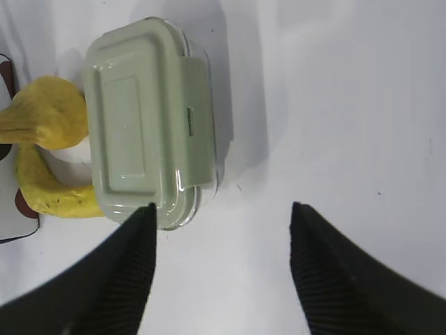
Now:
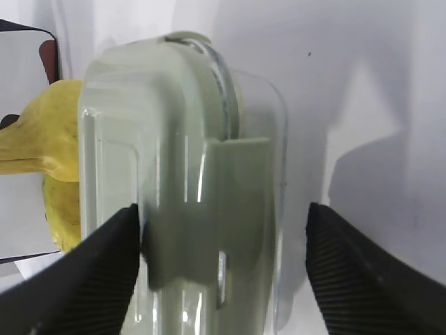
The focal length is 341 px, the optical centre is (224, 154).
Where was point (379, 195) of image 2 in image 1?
[255, 87]
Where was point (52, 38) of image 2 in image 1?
[8, 60]
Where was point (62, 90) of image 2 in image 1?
[46, 80]
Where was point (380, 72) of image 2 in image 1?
[247, 32]
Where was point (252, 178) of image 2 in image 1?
[198, 76]
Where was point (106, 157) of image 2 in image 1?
[111, 90]
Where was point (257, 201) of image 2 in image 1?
[201, 88]
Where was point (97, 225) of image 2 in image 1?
[105, 136]
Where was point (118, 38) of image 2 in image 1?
[80, 46]
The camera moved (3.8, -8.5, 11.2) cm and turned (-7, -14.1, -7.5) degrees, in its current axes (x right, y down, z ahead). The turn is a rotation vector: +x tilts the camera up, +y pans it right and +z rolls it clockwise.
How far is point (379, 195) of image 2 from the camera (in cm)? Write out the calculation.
Match in image 1: (255, 87)
Lens distortion: small
Without the rotation = (255, 87) rotated by (7, 14.1, 7.5) degrees = (358, 48)
Shift in y = 48 - 195 = -147 px
Pixels from centre = 48 - 154 = -106 px
Depth = (focal length × move down - pixels from centre × move ahead) / shift = (341 × (-8.5) - (-106) × 11.2) / (-147) = (-2898.5 - (-1187.2)) / (-147) = -1711.3 / (-147) = 11.6 cm
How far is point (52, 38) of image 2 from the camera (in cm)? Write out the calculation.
Match in image 1: (8, 60)
Lens distortion: small
Without the rotation = (8, 60) rotated by (7, 14.1, 7.5) degrees = (120, 6)
Shift in x = 120 - 52 = 68 px
Pixels from centre = 120 - 224 = -104 px
Depth = (focal length × move right - pixels from centre × move ahead) / shift = (341 × 3.8 - (-104) × 11.2) / 68 = (1295.8 - (-1164.8)) / 68 = 2460.6 / 68 = 36.2 cm
